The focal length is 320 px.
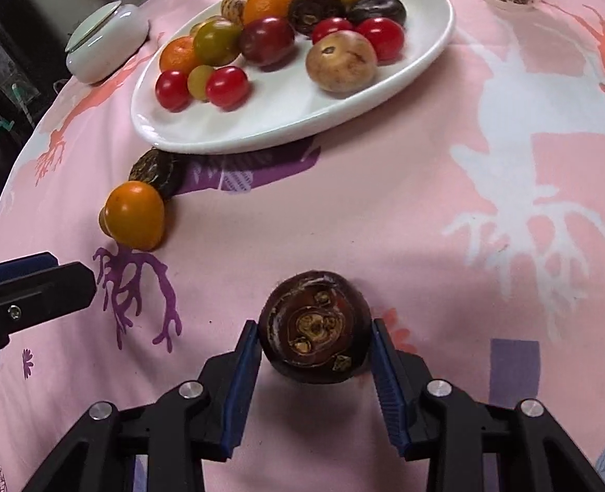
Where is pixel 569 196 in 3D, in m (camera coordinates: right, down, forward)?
(0.133, -0.025, 0.117)

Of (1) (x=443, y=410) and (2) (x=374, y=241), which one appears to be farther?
(2) (x=374, y=241)

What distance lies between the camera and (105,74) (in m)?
0.350

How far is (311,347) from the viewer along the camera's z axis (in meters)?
0.107

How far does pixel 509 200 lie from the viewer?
0.428 ft

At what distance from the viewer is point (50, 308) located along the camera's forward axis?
0.303 ft

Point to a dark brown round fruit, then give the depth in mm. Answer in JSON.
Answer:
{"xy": [316, 327], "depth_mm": 109}

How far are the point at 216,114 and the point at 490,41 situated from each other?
0.211m

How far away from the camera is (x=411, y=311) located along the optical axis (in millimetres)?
129

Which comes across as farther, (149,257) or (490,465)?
(149,257)

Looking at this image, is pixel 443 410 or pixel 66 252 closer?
pixel 443 410

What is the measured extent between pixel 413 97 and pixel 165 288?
18.6 centimetres

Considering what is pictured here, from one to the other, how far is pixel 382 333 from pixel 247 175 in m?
0.122

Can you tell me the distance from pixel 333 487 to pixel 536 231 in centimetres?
14.7

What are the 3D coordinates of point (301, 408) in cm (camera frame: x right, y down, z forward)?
(-0.1, 7.1, 12.8)

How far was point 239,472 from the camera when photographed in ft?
0.402

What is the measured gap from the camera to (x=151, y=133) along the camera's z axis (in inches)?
7.55

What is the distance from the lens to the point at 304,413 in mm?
126
